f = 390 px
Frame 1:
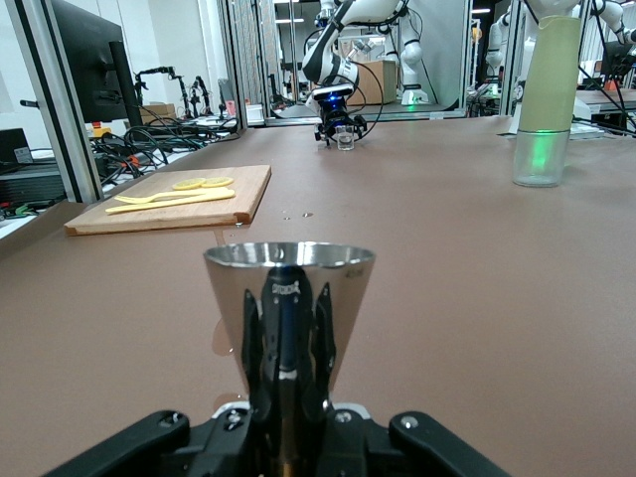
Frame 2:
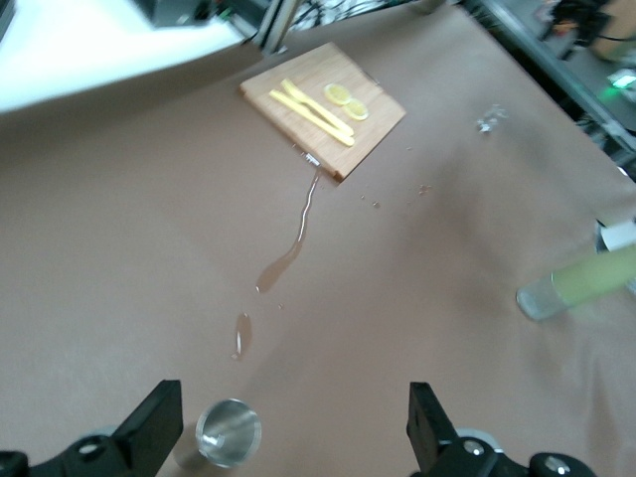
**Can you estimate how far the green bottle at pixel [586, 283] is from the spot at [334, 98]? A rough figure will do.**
About 56cm apart.

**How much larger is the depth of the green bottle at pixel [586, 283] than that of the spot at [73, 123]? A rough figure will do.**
My estimate is 17cm.

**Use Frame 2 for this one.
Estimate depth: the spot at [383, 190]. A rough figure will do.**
It's 72cm away.

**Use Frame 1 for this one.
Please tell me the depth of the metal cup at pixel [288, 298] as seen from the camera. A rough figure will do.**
Maybe 10cm.

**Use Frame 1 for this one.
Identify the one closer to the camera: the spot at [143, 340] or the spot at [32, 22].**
Should be the spot at [143, 340].

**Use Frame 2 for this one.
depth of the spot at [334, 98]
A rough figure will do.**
Roughly 75cm from the viewpoint.

